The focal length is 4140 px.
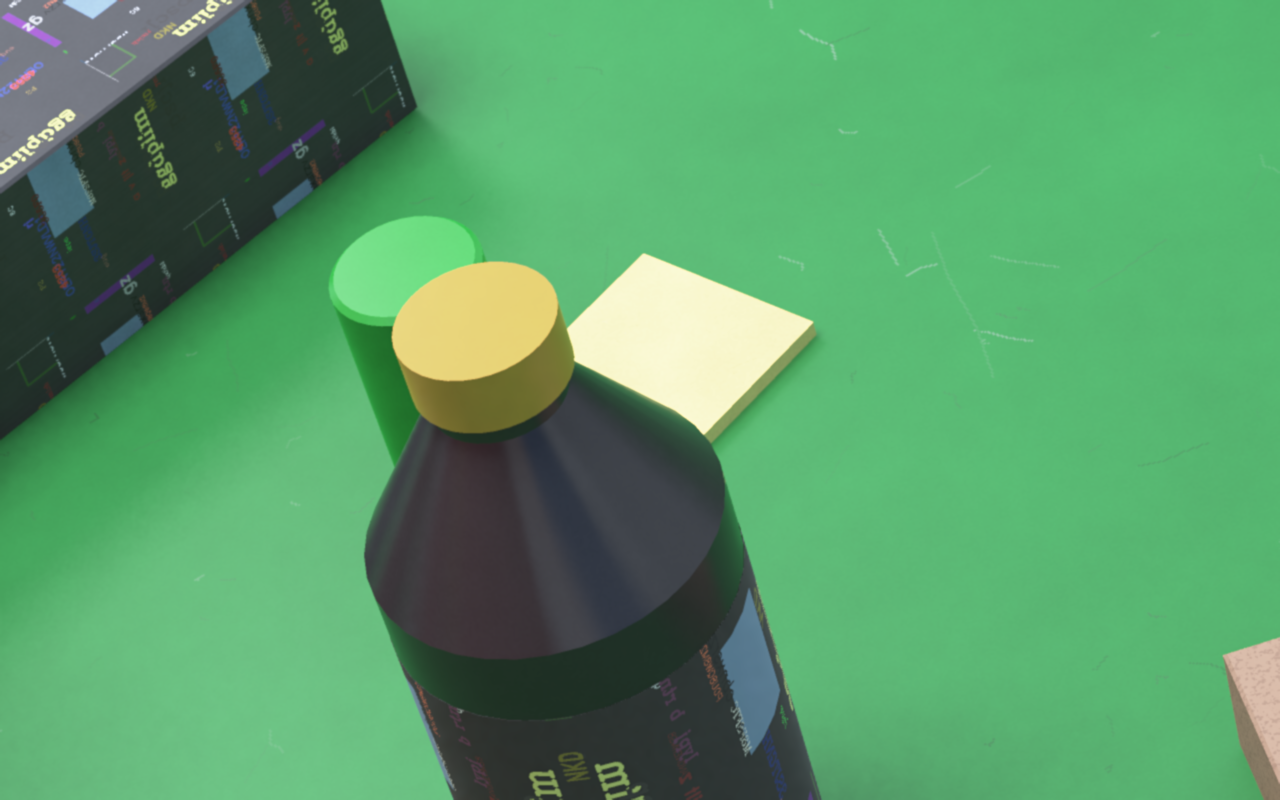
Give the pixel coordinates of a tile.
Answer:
(687, 342)

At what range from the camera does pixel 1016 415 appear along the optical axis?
0.920 metres

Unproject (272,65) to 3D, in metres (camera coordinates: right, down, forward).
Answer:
(-0.089, -0.081, 1.005)

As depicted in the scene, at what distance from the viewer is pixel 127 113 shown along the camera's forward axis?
0.978m

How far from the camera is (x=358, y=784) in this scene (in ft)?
2.904

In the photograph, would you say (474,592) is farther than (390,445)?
No

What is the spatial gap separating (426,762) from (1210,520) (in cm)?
17.6

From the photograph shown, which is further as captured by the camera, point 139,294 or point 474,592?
point 139,294

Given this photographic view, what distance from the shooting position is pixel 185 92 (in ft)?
3.244

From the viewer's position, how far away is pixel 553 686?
74.2 cm

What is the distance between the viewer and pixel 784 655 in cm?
88.4

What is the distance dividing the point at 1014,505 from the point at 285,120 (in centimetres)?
22.4

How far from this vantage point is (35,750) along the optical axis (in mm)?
914

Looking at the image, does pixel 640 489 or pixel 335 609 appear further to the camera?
pixel 335 609

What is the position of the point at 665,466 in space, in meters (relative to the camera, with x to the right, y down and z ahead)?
(0.005, 0.012, 0.745)

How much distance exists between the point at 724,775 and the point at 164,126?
0.939 ft

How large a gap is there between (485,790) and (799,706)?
0.392ft

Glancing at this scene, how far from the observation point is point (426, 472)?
29.09 inches
